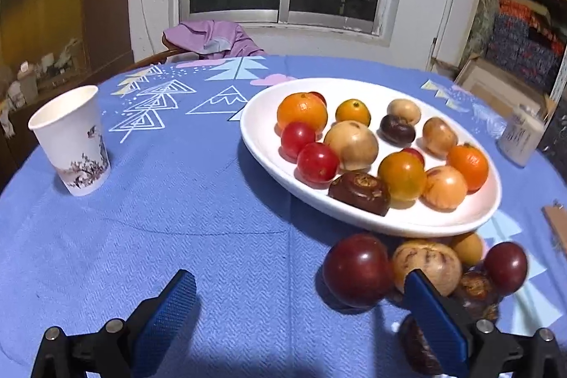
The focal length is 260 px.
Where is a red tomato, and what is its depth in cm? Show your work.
Position in the image: (318, 163)
Edges: (298, 156), (337, 169)
Span in pixels = sqrt((337 - 298)^2 + (169 - 156)^2) = 41 px
Real span: about 2.9 cm
Depth = focal length * real span / span in pixels = 260 * 2.9 / 41 = 18.4 cm
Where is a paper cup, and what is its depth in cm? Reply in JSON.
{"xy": [85, 151], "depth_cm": 15.2}
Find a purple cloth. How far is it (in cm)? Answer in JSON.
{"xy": [212, 39], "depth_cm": 80.6}
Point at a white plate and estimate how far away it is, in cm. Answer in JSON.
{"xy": [258, 110], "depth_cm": 23.2}
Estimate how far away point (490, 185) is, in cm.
19.0
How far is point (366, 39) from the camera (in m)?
1.148
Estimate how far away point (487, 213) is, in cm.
15.0
